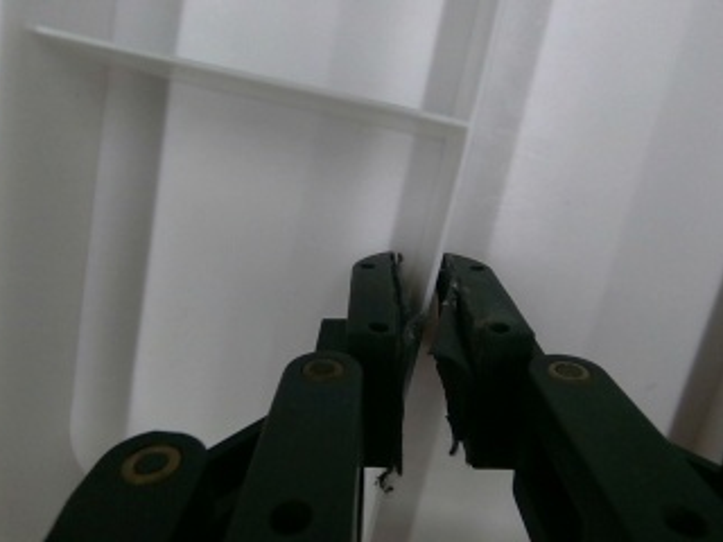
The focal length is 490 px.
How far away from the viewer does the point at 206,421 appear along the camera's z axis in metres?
0.171

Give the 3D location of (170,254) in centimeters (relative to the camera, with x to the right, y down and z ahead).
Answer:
(-5.9, -0.5, 15.4)

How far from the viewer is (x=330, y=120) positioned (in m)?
0.134

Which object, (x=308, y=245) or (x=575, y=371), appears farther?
(x=308, y=245)

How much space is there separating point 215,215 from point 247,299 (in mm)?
29

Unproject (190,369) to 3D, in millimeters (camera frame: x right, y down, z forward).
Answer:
(-57, 33, 167)

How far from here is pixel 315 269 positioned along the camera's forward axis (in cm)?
15.2

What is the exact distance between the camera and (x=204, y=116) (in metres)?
0.134

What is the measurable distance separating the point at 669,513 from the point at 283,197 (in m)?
0.119

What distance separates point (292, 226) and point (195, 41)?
63 millimetres

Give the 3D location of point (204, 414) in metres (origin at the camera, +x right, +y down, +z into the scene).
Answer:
(-0.054, 0.049, 0.170)

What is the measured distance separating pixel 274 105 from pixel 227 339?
7.8cm

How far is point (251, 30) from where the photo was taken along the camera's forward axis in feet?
0.490

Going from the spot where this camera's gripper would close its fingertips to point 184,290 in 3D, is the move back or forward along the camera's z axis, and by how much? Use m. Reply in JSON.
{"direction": "forward", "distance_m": 0.047}

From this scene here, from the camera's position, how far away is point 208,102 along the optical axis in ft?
0.433

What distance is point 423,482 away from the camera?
0.168 m

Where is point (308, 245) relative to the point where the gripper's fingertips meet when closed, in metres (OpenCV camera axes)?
(-0.029, -0.010, 0.037)

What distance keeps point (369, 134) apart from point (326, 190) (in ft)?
0.065

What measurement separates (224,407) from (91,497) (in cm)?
11.7

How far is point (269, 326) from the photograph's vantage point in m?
0.162

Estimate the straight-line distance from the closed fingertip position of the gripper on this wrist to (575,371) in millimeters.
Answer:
45

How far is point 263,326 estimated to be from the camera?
0.531ft
